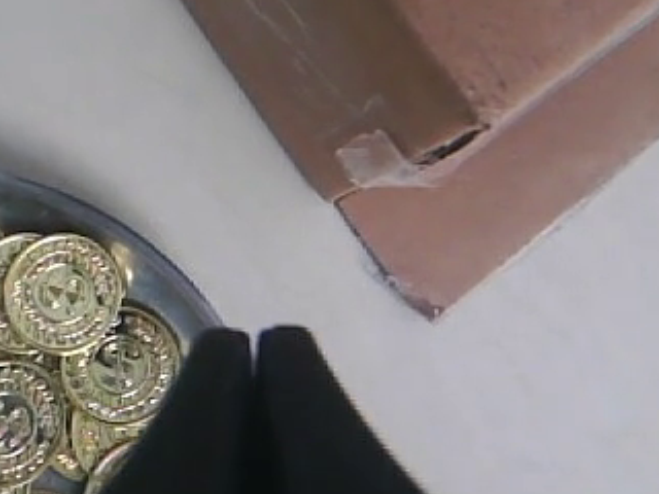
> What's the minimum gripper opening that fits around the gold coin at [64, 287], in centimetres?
Width-wise, the gold coin at [64, 287] comes in at 3.3 centimetres.
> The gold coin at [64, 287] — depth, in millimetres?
Relative to the camera, the gold coin at [64, 287] sits at a depth of 293 millimetres.
